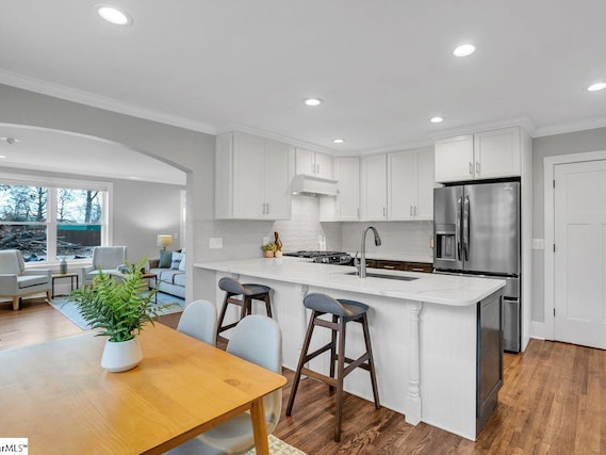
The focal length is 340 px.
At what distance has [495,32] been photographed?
6.29ft

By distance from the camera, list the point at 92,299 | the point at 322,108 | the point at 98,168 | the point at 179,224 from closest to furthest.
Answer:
the point at 92,299 < the point at 322,108 < the point at 98,168 < the point at 179,224

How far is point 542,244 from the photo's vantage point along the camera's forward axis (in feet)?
12.4

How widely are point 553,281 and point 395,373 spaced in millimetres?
2638

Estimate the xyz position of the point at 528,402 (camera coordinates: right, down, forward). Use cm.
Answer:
(167, 129, 243)

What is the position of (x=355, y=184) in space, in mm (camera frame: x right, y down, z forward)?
(801, -649, 5116)

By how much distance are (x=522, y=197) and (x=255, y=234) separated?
313 centimetres

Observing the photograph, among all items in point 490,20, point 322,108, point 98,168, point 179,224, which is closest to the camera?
point 490,20

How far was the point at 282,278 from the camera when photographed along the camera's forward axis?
276 cm

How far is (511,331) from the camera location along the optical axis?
344 cm

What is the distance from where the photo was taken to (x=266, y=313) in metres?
3.24

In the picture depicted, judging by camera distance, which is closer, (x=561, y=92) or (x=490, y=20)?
(x=490, y=20)

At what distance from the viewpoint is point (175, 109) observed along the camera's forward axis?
334cm

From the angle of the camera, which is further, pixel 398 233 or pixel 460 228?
pixel 398 233

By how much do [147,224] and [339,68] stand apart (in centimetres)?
676

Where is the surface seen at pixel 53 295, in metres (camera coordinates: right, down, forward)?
(-4.70, 1.29, 6.59)

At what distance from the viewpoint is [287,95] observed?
295 centimetres

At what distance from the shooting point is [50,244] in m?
6.84

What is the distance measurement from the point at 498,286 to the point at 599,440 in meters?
1.03

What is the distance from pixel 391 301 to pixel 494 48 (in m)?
1.76

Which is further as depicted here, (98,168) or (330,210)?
(98,168)

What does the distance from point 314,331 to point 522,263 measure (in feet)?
7.71

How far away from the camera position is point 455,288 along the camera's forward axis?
2.15 meters
